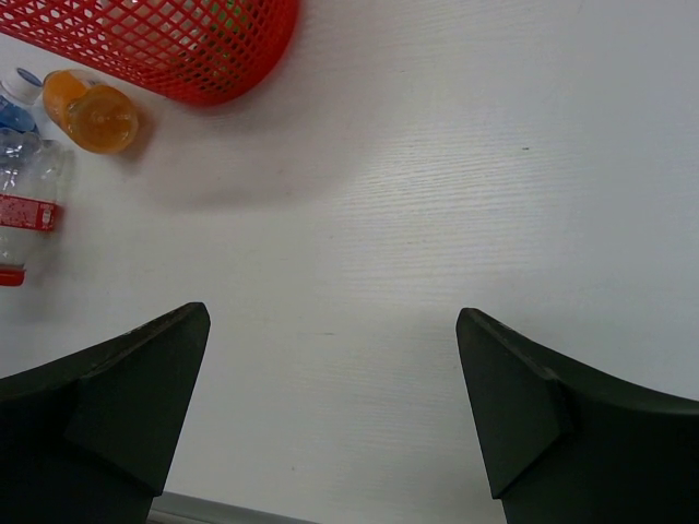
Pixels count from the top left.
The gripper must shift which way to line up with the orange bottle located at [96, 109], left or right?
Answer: I'd say left.
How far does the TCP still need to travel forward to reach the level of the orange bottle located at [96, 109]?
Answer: Something like 11.3 inches.
